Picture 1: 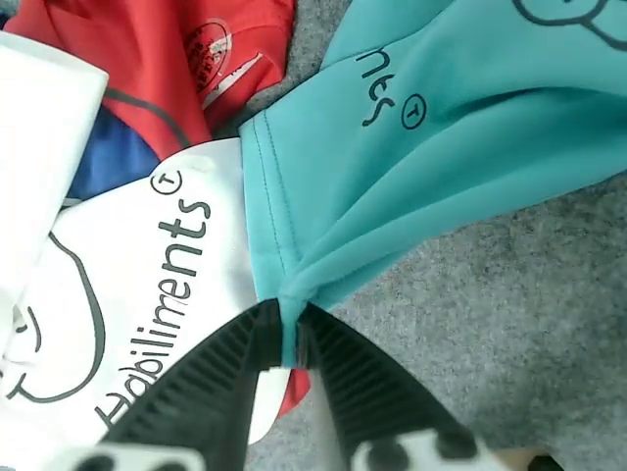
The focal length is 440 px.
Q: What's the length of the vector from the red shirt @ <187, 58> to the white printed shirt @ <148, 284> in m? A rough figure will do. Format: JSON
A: {"value_m": 0.10}
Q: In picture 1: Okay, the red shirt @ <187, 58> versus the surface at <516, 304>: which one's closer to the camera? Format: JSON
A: {"value": "red shirt @ <187, 58>"}
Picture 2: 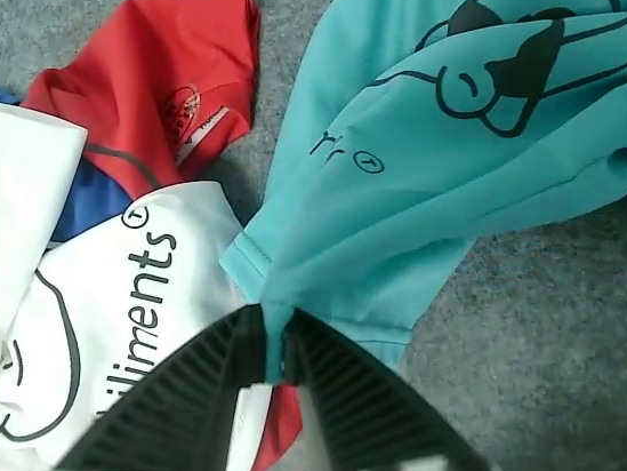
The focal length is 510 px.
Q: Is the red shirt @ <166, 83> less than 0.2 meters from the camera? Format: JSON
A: {"value": false}
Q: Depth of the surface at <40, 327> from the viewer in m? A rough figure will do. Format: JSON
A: {"value_m": 0.21}
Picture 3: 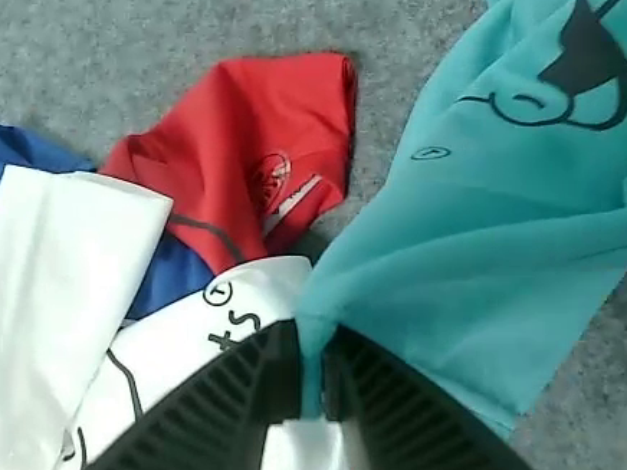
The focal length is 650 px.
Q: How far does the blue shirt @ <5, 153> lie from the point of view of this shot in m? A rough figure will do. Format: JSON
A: {"value_m": 0.33}
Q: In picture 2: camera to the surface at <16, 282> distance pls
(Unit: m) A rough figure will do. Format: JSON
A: {"value_m": 0.21}
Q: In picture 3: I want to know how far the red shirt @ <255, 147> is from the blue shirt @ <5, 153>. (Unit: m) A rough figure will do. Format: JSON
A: {"value_m": 0.13}
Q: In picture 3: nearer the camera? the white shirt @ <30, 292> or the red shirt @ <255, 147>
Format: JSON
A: {"value": "white shirt"}
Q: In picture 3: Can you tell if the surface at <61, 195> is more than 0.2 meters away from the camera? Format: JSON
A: {"value": true}
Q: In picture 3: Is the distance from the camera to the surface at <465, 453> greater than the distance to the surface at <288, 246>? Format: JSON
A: {"value": false}
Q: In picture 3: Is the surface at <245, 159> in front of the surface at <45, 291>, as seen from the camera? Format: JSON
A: {"value": false}
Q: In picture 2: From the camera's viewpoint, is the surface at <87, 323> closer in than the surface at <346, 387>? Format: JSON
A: {"value": false}
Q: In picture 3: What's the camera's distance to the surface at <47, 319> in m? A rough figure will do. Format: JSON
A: {"value_m": 0.24}
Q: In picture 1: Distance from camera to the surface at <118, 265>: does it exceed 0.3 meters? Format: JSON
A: {"value": false}
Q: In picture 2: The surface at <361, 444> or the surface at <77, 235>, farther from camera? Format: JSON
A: {"value": "surface at <77, 235>"}
